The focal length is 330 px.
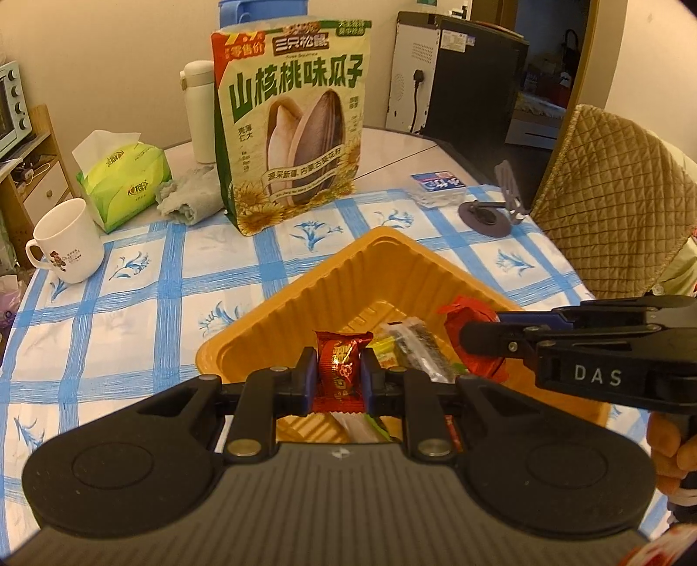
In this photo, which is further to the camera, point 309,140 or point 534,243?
point 534,243

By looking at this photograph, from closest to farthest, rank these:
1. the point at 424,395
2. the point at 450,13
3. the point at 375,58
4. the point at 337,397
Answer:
1. the point at 424,395
2. the point at 337,397
3. the point at 450,13
4. the point at 375,58

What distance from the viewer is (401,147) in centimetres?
60.9

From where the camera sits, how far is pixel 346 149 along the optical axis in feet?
1.339

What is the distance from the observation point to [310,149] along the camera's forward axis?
14.57 inches

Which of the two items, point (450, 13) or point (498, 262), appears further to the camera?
point (450, 13)

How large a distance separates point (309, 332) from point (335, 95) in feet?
0.869

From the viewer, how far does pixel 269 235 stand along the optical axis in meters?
0.397

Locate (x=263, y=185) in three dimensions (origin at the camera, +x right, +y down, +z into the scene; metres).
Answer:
(-0.088, -0.103, 0.357)

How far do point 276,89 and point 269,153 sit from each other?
0.072 m

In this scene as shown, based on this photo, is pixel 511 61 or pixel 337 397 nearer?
pixel 337 397

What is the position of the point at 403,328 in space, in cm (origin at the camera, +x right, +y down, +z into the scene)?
(5.6, 4.7, 28.2)

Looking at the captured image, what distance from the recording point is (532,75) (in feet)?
9.994

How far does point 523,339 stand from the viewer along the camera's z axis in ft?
0.454

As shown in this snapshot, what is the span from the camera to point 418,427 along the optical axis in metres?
0.067

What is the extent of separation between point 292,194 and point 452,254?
0.215 m

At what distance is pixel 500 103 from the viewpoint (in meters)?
0.762

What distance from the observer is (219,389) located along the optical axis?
90 millimetres

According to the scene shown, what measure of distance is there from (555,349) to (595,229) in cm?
77.5

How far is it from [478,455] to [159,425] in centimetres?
7.0

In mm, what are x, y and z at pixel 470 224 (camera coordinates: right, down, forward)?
(188, -73, 438)

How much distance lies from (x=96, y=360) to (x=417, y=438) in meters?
0.328

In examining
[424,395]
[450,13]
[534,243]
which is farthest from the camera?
[450,13]
